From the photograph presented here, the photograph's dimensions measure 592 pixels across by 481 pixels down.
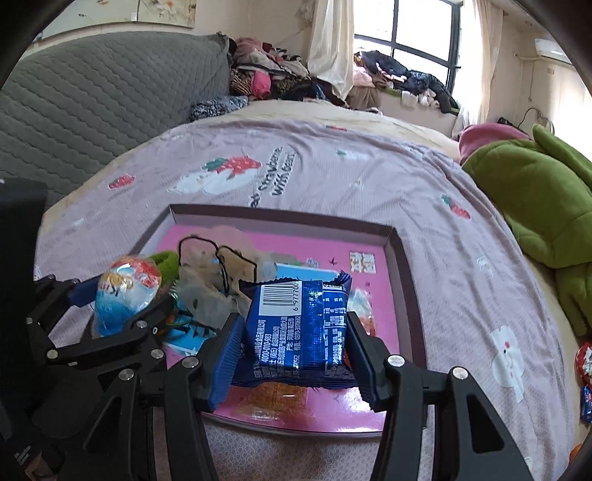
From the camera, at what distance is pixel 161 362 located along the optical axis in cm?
7.9

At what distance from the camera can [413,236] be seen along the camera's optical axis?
0.291m

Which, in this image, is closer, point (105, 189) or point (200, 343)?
point (200, 343)

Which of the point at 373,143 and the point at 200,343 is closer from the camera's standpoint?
the point at 200,343

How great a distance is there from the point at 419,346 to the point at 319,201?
0.820 feet

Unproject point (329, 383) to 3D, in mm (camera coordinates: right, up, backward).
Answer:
(17, -60, -97)

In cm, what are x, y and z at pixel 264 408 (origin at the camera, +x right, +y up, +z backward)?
(-2.1, -11.0, -14.0)

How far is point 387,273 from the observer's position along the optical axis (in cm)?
24.0

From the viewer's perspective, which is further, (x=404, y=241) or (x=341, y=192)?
(x=341, y=192)

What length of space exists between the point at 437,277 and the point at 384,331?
0.115 metres

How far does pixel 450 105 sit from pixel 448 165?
7.695 ft

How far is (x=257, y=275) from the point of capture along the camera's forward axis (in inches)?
6.87

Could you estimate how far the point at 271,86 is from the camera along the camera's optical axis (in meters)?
1.303

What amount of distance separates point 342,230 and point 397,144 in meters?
0.521

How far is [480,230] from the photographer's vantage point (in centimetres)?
31.4

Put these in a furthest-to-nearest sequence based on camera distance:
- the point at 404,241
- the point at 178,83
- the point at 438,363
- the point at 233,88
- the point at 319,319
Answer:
the point at 233,88 > the point at 178,83 > the point at 404,241 > the point at 438,363 > the point at 319,319

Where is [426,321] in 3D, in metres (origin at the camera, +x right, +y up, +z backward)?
(0.137, -0.065, -0.200)

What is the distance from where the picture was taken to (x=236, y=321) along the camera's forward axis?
104 mm

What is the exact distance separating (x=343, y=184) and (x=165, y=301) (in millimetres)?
335

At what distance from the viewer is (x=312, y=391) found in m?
0.155

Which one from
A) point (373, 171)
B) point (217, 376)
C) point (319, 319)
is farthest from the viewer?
point (373, 171)

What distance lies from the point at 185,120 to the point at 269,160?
2.714 ft

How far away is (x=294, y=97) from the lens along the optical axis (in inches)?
54.04
